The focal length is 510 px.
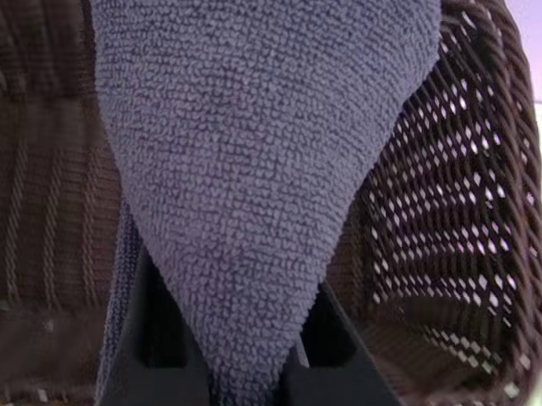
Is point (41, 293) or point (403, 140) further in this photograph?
point (403, 140)

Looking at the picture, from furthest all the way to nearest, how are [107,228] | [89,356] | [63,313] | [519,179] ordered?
[107,228], [63,313], [519,179], [89,356]

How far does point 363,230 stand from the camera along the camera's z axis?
313mm

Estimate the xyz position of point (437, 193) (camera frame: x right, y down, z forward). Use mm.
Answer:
(80, -4, 269)

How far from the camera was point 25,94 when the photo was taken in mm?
280

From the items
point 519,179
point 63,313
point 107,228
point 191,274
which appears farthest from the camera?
point 107,228

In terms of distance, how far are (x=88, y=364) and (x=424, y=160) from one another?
0.195 metres

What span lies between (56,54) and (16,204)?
0.086m

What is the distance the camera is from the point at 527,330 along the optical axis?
0.216 meters

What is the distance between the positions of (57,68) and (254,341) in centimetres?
23.9

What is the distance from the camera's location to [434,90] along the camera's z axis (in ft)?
0.901

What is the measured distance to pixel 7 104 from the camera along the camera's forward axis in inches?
10.87

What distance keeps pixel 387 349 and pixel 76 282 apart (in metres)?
0.165

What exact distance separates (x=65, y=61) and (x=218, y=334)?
0.758ft

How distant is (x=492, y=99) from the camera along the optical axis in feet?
0.798

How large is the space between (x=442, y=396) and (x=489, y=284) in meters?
0.055

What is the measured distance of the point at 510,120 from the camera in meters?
0.236

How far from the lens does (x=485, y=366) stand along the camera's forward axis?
0.726 feet

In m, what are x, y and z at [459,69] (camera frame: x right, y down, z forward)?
(0.086, -0.062, 0.260)

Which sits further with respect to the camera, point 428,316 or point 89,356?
point 428,316

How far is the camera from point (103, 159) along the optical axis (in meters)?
0.290

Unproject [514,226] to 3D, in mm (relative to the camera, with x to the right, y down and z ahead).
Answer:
(98, 10, 229)

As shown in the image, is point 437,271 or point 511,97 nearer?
point 511,97
